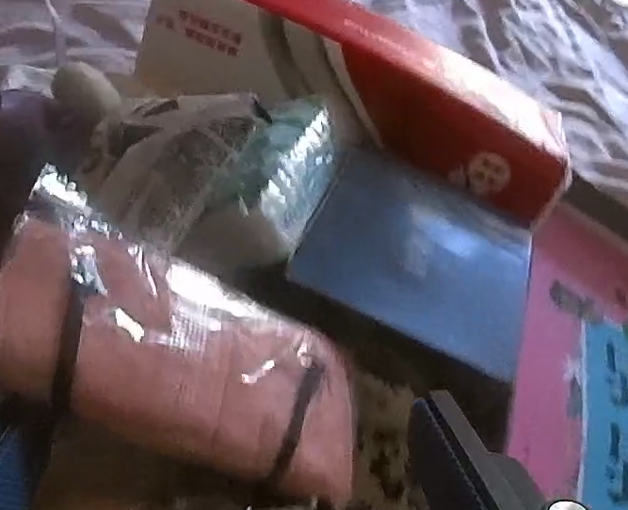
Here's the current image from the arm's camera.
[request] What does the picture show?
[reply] It shows a cluttered pile of boxes and plastic-wrapped items lying on and around rumpled, shiny fabric.
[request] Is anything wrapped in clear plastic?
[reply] Yes, the pinkish-orange bundle is wrapped in clear plastic.
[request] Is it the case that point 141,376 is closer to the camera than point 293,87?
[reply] yes
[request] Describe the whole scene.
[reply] Several packaged items are crowded together, including a pinkish-orange bundle in clear plastic with dark bands, a flat blue box-like item and a red-and-white box. A pink and blue item is on the right, and rumpled, shiny fabric lies behind everything. A dark object, probably part of the gripper, pokes in from the bottom edge.
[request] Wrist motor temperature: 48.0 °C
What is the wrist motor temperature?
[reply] The wrist motor temperature is 48.0 °C.
